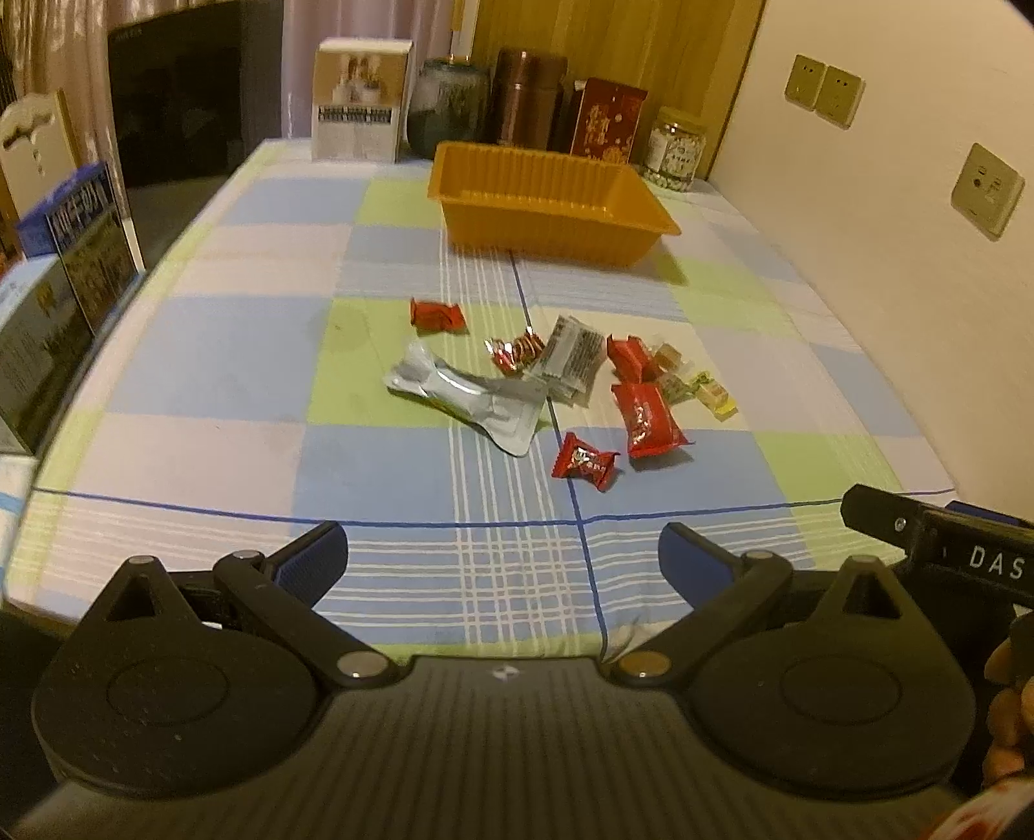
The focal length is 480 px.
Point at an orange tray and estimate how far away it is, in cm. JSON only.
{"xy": [540, 182], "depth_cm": 61.2}
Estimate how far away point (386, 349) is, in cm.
37.3
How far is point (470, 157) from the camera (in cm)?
58.4
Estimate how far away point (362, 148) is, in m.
0.627
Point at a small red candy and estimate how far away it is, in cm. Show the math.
Pixel: (432, 316)
Opposite edges: (410, 315), (463, 315)
Span in pixels = 463 - 410 = 53 px
True span ≈ 4.5 cm
Distance = focal length × true span / span in pixels = 480 × 4.5 / 53 = 40.8 cm
